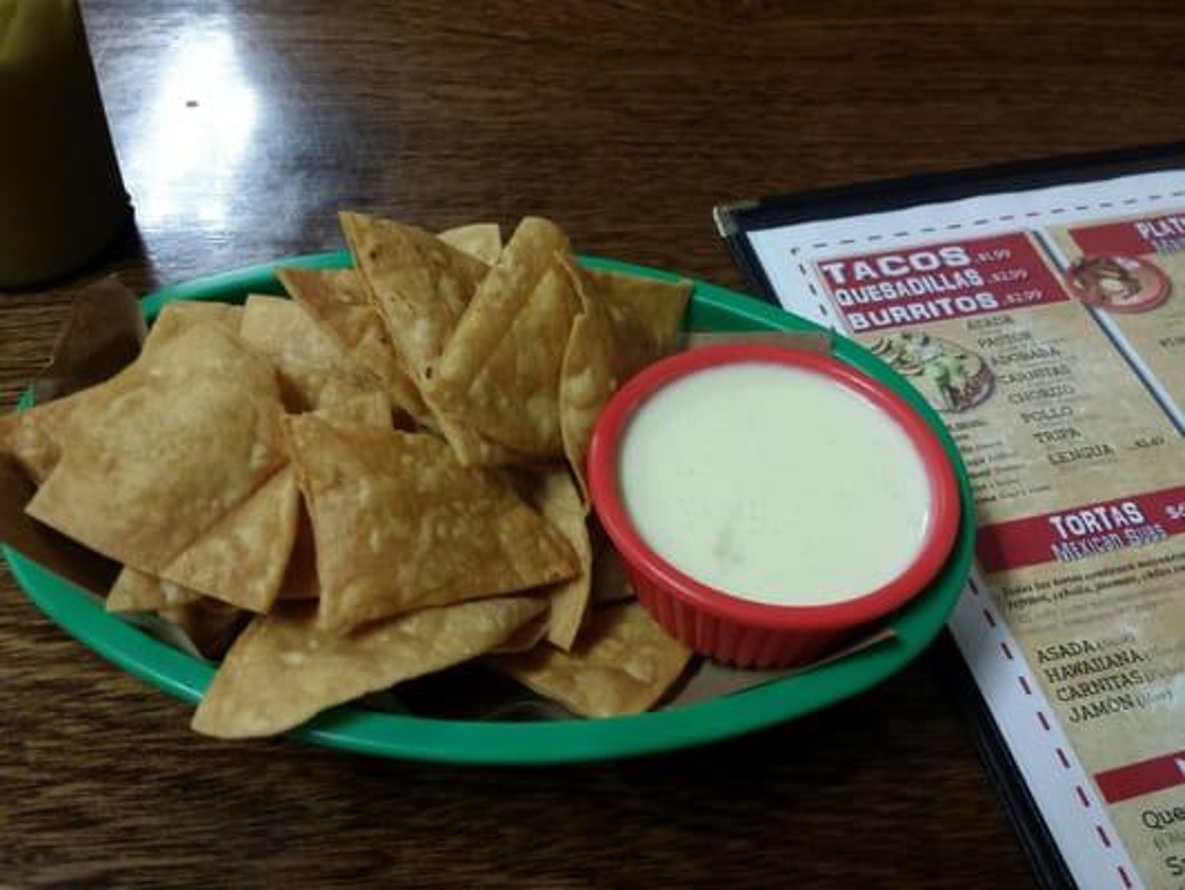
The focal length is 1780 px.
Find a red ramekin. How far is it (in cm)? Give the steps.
Location: (739, 615)
Edges: (592, 481), (934, 575)
Size in the image = sqrt((934 - 592)**2 + (575 - 481)**2) = 355 px
True size ~ 8.2 cm
Depth = focal length * true size / size in the image = 1780 * 8.2 / 355 = 41.1 cm
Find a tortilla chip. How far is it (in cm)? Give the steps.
Location: (341, 664)
Edges: (203, 699), (541, 606)
Size in the image = sqrt((541 - 203)**2 + (699 - 606)**2) = 351 px
True size ~ 7.8 cm
Depth = focal length * true size / size in the image = 1780 * 7.8 / 351 = 39.6 cm
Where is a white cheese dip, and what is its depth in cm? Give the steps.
Location: (774, 483)
Edges: (621, 443), (928, 523)
Size in the image = sqrt((928 - 621)**2 + (523 - 443)**2) = 317 px
True size ~ 7.8 cm
Depth = focal length * true size / size in the image = 1780 * 7.8 / 317 = 43.8 cm
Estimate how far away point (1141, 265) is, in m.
0.56
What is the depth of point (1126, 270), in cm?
55.7
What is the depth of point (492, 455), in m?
0.43
